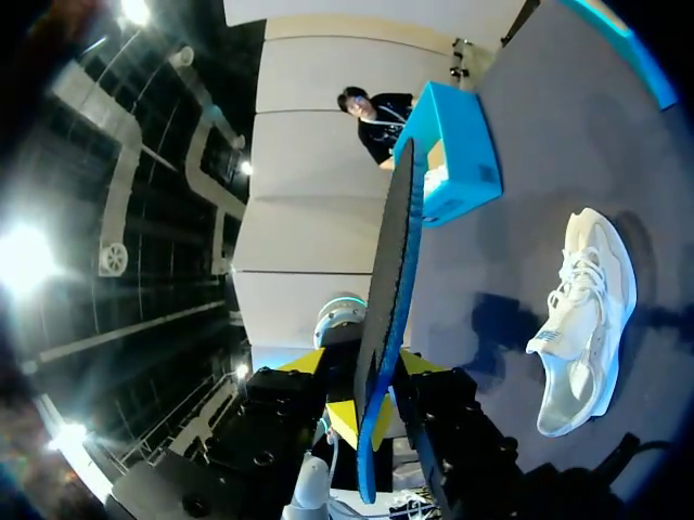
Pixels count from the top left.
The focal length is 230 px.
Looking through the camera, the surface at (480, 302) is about 490 mm away.
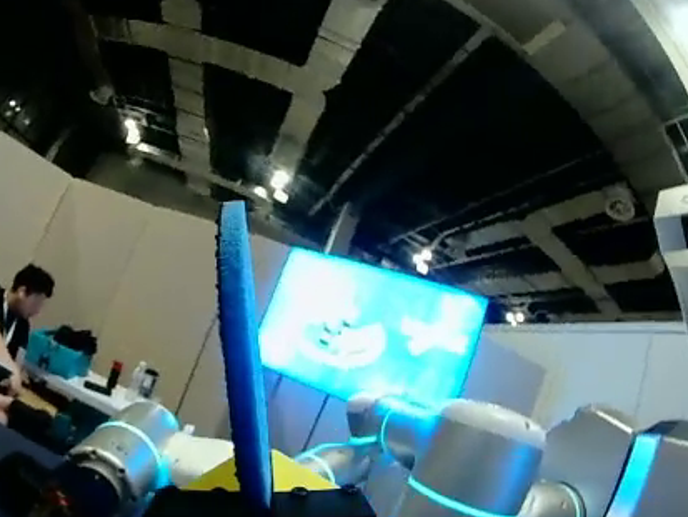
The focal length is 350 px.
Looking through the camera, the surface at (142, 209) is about 2151 mm away.
